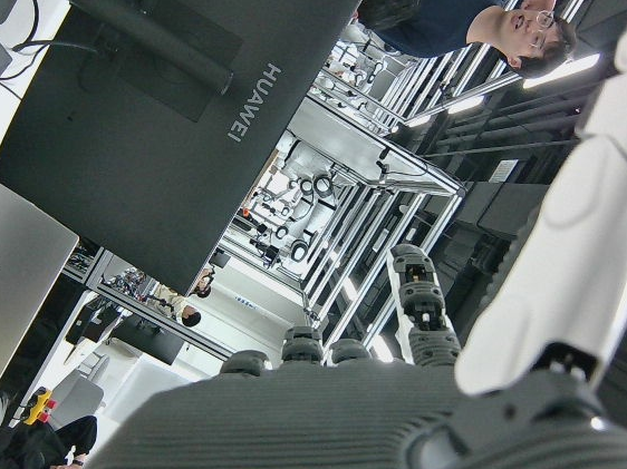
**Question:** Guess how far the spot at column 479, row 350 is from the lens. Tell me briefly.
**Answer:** Around 10.0 centimetres.

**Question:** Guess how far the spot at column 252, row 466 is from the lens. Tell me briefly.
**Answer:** Around 9.8 centimetres.

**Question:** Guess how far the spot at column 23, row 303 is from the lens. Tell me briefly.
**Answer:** Around 83.6 centimetres.

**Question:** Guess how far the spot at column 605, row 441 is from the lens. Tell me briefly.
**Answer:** Around 8.2 centimetres.

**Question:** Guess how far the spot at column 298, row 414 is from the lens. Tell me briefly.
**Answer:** Around 10.9 centimetres.

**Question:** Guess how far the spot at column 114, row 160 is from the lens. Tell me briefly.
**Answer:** Around 68.1 centimetres.

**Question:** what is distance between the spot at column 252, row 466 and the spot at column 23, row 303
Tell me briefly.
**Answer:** Straight line: 87.1 centimetres.

